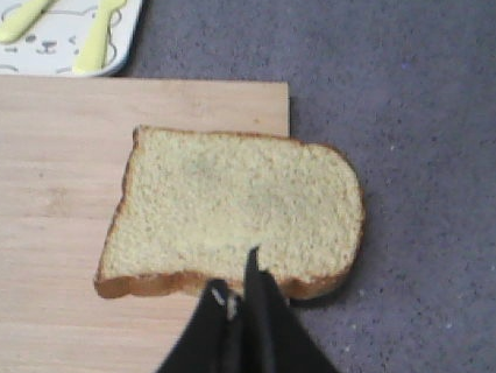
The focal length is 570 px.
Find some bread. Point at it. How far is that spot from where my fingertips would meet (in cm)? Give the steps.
Where the fingertips would meet: pixel (245, 321), depth ≈ 11.7 cm
Bread: pixel (206, 195), depth ≈ 33.6 cm
Ahead = object depth - fingertip depth = 33.6 - 11.7 = 21.9 cm
Right of the fingertips ≈ -1.7 cm
Down from the fingertips ≈ -1.3 cm
Straight-line distance = sqrt(ahead^2 + right^2 + down^2) = sqrt(21.9^2 + (-1.7)^2 + (-1.3)^2) = 22.0 cm
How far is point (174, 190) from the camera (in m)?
0.339
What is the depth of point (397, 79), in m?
0.444
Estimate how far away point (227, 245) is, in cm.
31.2
